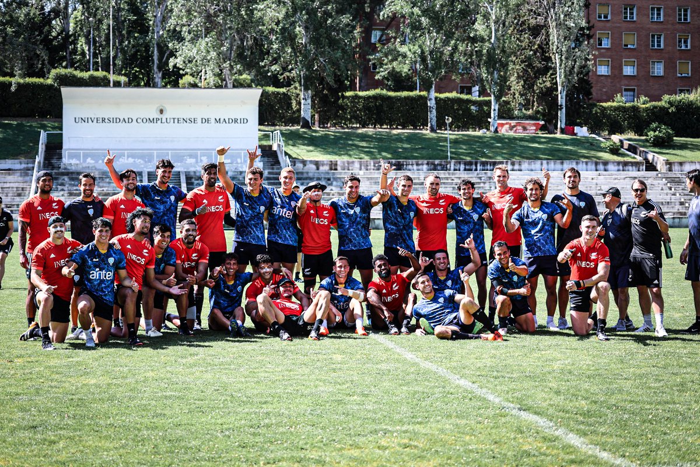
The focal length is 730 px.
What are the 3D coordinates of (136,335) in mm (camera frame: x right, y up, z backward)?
(-2579, -1231, -8805)

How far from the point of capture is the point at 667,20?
62094 mm

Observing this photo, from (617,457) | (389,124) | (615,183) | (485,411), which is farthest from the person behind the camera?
(389,124)

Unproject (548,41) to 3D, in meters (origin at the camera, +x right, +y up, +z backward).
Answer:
(13.12, 12.70, -48.09)

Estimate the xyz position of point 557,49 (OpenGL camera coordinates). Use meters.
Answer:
(13.16, 11.64, -46.06)

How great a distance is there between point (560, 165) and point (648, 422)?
3210cm

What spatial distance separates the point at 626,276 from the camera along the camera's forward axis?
9781 millimetres

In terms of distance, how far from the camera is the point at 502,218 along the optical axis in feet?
34.1

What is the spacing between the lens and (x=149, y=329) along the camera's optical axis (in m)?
9.35

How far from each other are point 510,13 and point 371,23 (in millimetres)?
14652

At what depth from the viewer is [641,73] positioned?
6212 centimetres

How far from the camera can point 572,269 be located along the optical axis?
9.54 m

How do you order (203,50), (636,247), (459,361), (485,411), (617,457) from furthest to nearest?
(203,50), (636,247), (459,361), (485,411), (617,457)

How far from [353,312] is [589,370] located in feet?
11.3

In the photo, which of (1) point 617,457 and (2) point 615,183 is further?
(2) point 615,183

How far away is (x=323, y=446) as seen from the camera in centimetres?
501

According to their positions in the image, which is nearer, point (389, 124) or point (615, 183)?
point (615, 183)

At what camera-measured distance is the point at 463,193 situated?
10156 millimetres

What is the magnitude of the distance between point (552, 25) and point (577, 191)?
38519mm

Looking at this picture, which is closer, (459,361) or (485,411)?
(485,411)

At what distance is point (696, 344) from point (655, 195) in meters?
23.5

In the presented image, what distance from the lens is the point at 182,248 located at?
32.0 feet

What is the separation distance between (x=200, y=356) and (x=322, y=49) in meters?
33.4
